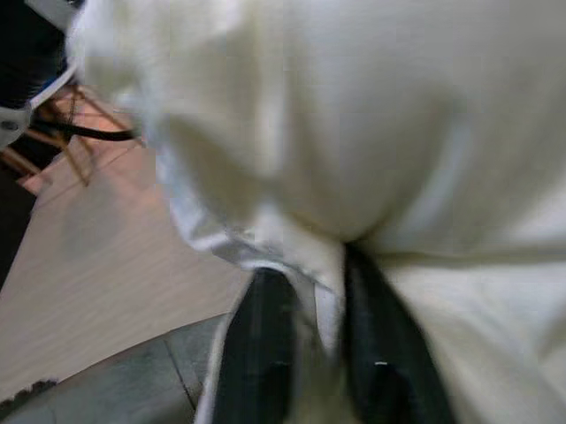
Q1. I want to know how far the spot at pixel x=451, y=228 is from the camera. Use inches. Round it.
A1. About 3 inches.

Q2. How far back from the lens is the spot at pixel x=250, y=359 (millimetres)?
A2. Roughly 69 millimetres.

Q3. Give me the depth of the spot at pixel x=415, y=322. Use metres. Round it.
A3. Looks like 0.08 metres.

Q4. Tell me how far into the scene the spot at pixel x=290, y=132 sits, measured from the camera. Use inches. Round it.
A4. I'd say 3 inches.

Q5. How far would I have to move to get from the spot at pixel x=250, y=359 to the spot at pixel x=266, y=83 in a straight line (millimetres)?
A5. Around 52 millimetres.

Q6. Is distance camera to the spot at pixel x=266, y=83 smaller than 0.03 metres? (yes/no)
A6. No.

